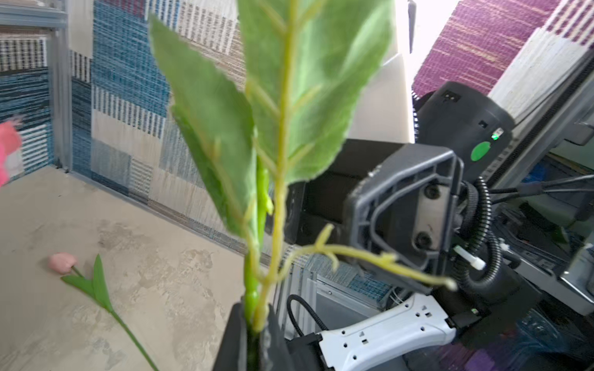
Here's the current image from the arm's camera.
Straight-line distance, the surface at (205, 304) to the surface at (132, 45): 22.6 inches.
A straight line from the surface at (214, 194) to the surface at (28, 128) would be 32.9 inches long.
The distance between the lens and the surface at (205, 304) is 21.9 inches.
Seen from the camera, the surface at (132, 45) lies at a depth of 21.1 inches.
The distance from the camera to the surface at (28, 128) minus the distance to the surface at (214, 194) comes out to 19.3 inches.
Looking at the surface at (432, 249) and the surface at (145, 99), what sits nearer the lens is the surface at (432, 249).
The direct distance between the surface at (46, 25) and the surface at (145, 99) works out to 9.2 inches.
